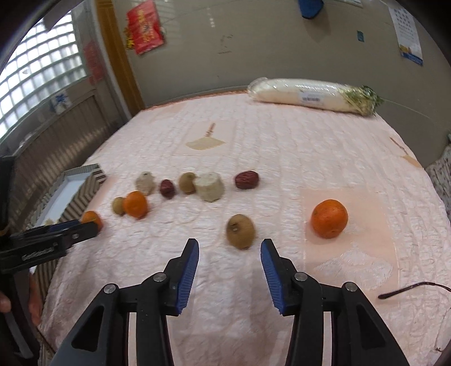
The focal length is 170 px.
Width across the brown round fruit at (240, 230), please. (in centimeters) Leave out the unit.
2.4
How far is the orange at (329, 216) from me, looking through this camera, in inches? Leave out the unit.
4.8
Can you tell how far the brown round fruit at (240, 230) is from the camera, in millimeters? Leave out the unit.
139
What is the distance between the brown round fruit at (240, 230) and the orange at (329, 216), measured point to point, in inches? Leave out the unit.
2.9
